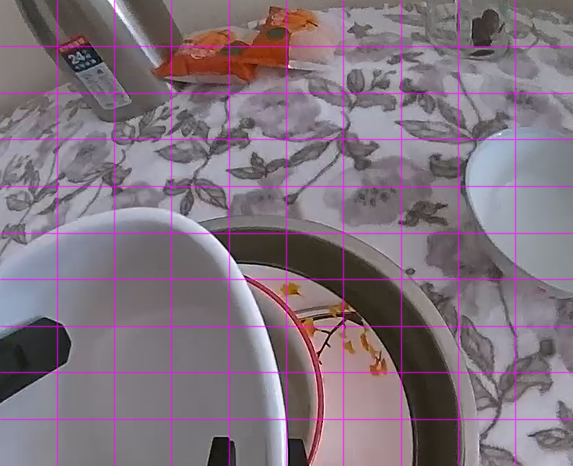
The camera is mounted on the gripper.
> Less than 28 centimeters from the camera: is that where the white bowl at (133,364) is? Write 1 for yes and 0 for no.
1
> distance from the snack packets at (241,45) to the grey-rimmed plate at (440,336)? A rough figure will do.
33 centimeters
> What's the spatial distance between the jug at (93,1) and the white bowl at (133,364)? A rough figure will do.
34 centimeters
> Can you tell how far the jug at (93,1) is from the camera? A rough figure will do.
31 centimeters
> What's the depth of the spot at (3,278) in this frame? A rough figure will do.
11 centimeters
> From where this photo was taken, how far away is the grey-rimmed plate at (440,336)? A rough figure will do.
17 centimeters
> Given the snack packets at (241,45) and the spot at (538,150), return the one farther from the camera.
the snack packets at (241,45)
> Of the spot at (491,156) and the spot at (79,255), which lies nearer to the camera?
the spot at (79,255)
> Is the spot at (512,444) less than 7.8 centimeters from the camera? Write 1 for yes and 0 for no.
0
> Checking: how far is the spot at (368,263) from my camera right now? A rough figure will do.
19 centimeters
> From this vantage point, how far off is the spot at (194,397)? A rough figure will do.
13 centimeters
